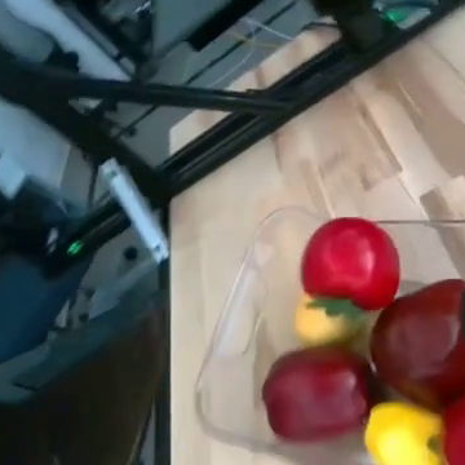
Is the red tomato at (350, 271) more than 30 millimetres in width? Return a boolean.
true
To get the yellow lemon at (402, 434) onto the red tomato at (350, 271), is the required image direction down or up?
up
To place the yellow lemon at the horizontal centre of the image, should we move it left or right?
left
